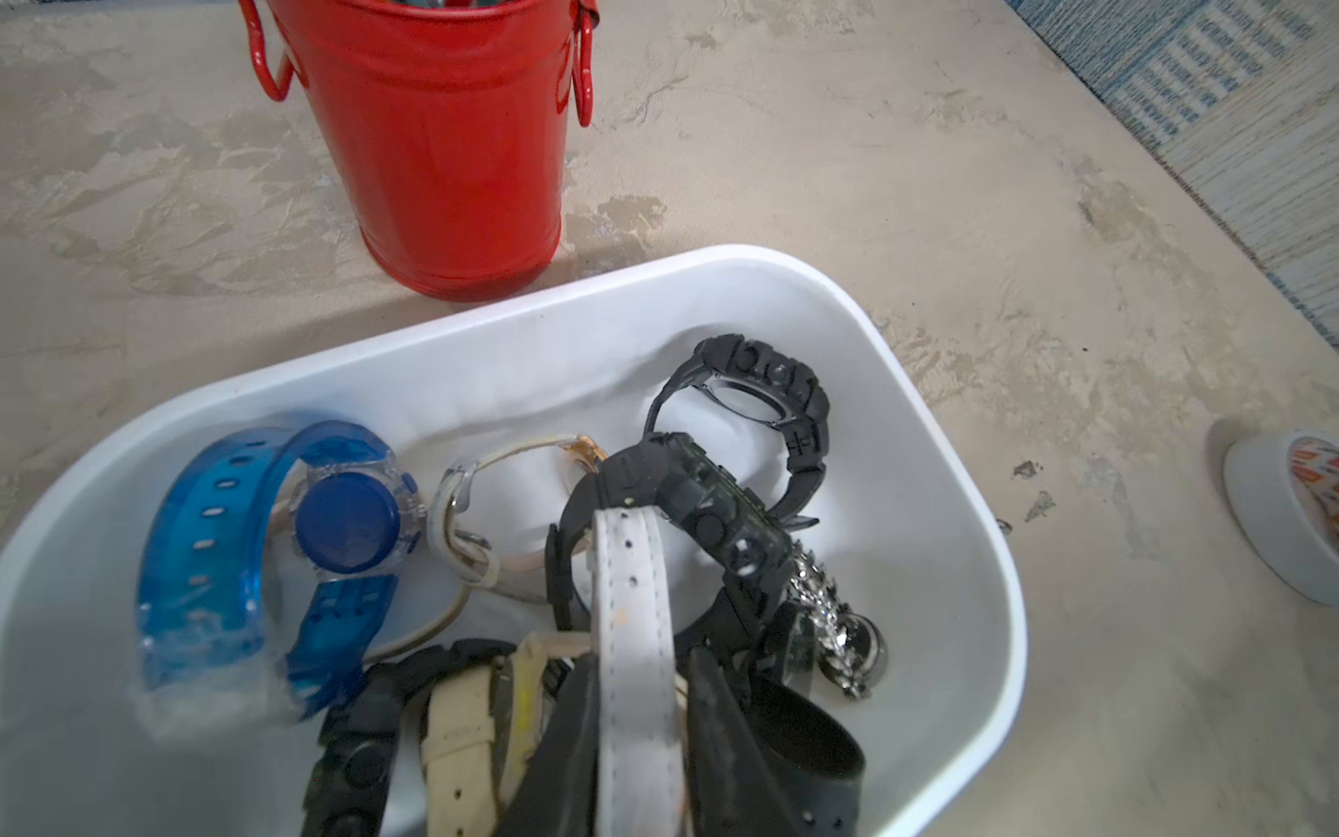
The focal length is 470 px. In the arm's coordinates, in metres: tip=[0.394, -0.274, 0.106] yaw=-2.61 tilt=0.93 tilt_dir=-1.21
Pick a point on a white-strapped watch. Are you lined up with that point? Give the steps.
White-strapped watch: pixel (630, 616)
Where the gripper would land if it went straight down: (647, 670)
Offset right in the picture ≈ -0.006 m
Offset up in the picture ≈ 0.009 m
Picture right, in the arm's axes = (cos(yaw), sin(yaw)) = (cos(-2.61), sin(-2.61)) = (-0.862, -0.507)
Picture up, in the arm's axes = (-sin(yaw), cos(yaw)) = (0.507, -0.862)
Move = offset right × picture right + offset up × picture up = -0.006 × (-0.862, -0.507) + 0.009 × (0.507, -0.862) = (0.010, -0.005) m
New position = tip + move = (0.394, -0.274) + (0.010, -0.005) = (0.404, -0.279) m
Length of the move = √(0.010² + (-0.005)²) = 0.011 m
Lined up (within 0.02 m)? 0.011 < 0.02, so yes
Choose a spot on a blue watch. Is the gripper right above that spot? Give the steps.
Blue watch: pixel (349, 514)
Where the gripper would land if it went straight down: (647, 670)
Offset right in the picture ≈ -0.081 m
Offset up in the picture ≈ 0.038 m
Picture right, in the arm's axes = (cos(yaw), sin(yaw)) = (cos(-2.61), sin(-2.61)) = (-0.862, -0.507)
Picture up, in the arm's axes = (-sin(yaw), cos(yaw)) = (0.507, -0.862)
Move = offset right × picture right + offset up × picture up = -0.081 × (-0.862, -0.507) + 0.038 × (0.507, -0.862) = (0.089, 0.008) m
New position = tip + move = (0.394, -0.274) + (0.089, 0.008) = (0.483, -0.266) m
Length of the move = √(0.089² + 0.008²) = 0.089 m
Lined up (within 0.02 m)? 0.089 ≥ 0.02, so no
